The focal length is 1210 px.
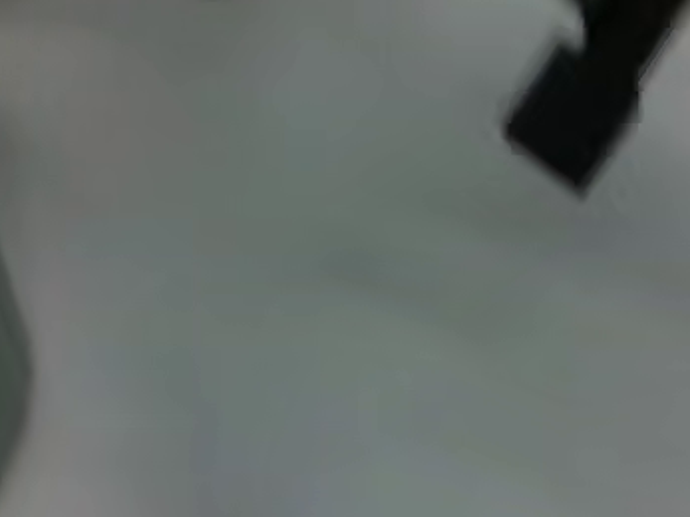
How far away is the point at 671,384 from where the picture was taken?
0.992ft

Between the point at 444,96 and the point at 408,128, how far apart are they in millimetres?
15

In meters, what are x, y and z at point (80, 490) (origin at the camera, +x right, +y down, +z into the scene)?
(-0.062, 0.054, 0.280)

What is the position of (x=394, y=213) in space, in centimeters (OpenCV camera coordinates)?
(1.3, -1.2, 32.3)

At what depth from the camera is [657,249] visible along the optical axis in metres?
0.322

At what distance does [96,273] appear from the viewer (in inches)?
12.15

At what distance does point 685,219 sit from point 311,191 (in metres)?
0.100

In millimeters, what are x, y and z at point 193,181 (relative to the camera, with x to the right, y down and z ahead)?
(-40, -21, 324)

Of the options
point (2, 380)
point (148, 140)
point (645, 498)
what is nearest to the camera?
point (2, 380)

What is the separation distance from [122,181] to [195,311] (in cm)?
4.4

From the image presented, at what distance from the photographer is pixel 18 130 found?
329 millimetres

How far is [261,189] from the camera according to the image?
12.77 inches

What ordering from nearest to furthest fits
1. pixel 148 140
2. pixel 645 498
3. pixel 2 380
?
pixel 2 380 < pixel 645 498 < pixel 148 140

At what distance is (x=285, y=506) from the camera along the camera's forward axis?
28.1cm

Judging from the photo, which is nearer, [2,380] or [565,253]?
[2,380]

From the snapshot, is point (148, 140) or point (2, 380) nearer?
point (2, 380)

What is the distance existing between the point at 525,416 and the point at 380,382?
3.6 centimetres

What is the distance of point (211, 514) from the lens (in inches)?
10.98

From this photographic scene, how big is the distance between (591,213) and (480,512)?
9.0 centimetres

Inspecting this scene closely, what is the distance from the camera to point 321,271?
0.313 meters

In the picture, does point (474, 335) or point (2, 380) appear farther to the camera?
point (474, 335)

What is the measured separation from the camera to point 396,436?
29.2cm

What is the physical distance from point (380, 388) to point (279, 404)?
25 millimetres
